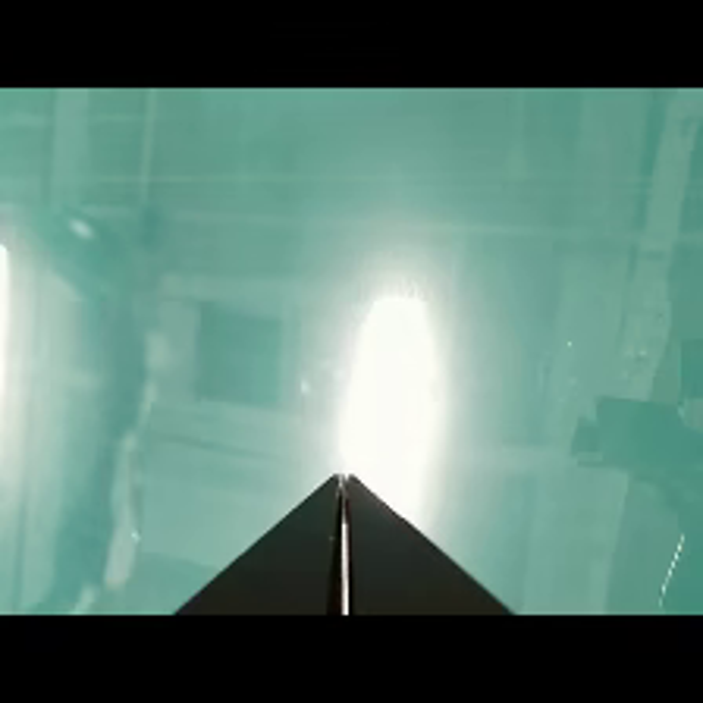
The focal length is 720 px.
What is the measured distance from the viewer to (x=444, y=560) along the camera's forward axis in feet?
0.406

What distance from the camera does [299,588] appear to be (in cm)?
11.2

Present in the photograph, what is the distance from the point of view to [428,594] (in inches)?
4.33

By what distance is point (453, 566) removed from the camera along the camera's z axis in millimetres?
122

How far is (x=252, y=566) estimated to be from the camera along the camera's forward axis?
119mm

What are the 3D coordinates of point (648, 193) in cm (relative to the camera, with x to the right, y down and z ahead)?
(15.6, -9.0, 32.8)

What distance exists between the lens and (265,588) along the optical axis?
0.111 metres

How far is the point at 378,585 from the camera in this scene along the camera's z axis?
12.4 cm

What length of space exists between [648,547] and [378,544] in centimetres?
25.4

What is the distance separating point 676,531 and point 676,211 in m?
0.145

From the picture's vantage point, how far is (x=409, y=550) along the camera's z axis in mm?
127

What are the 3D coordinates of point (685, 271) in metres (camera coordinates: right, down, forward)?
(0.170, -0.053, 0.323)

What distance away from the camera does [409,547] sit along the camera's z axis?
0.128 m

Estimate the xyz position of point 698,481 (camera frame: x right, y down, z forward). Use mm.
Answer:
(176, 41, 324)

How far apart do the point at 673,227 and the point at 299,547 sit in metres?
0.277
